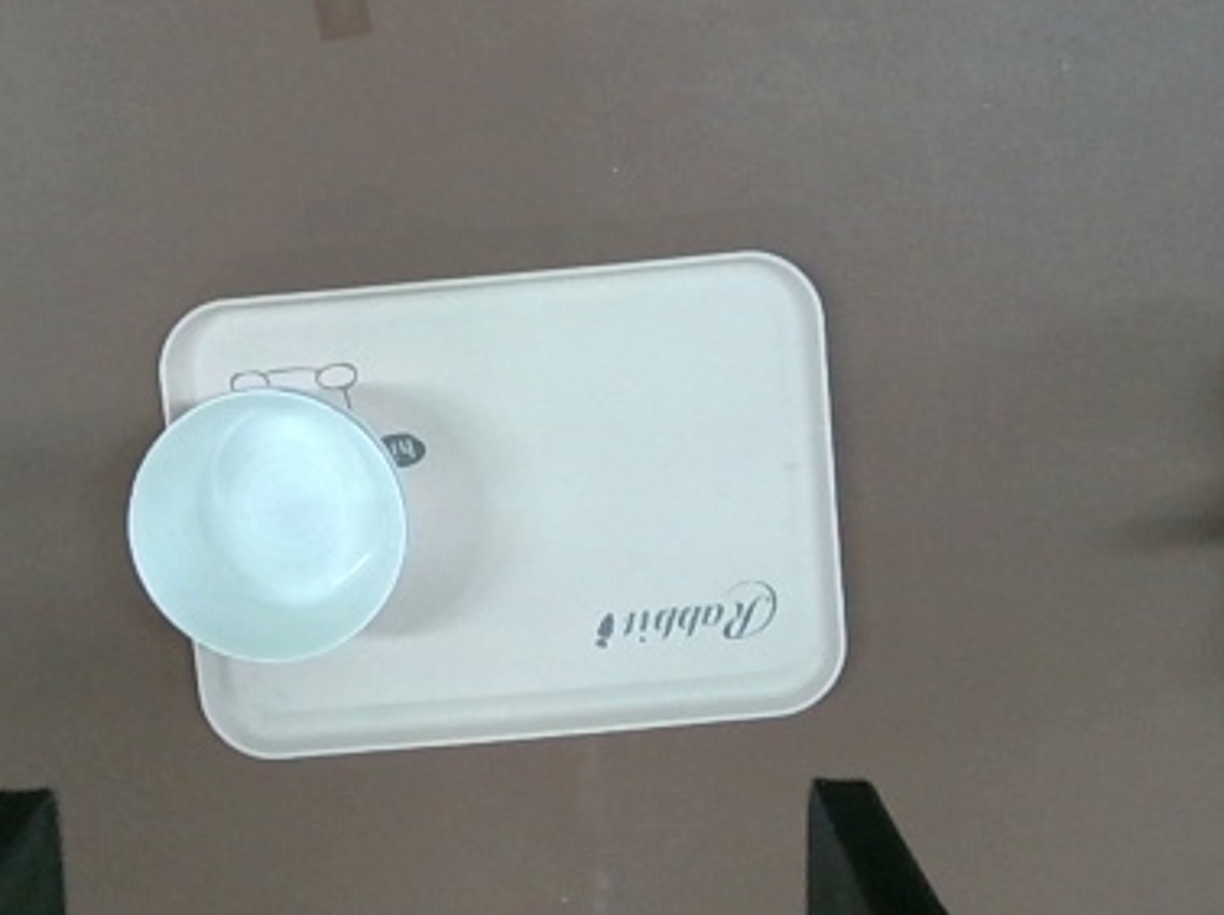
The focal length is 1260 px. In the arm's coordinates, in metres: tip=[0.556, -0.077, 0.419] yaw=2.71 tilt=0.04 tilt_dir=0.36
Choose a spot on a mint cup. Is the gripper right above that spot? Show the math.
Mint cup: pixel (267, 520)
Where the gripper would land: (523, 360)
Error right in the picture ≈ -0.118 m
Error up in the picture ≈ -0.070 m
Picture right, in the arm's axes = (cos(yaw), sin(yaw)) = (cos(2.71), sin(2.71)) = (-0.908, 0.418)
Picture up, in the arm's axes = (-sin(yaw), cos(yaw)) = (-0.418, -0.908)
Move = error right · picture right + error up · picture up = -0.118 · (-0.908, 0.418) + (-0.070) · (-0.418, -0.908) = (0.136, 0.014) m
Goal = tip + move = (0.556, -0.077) + (0.136, 0.014) = (0.692, -0.063) m
Length of the move = √(0.136² + 0.014²) = 0.137 m
Lined up (within 0.02 m)? 0.137 ≥ 0.02, so no
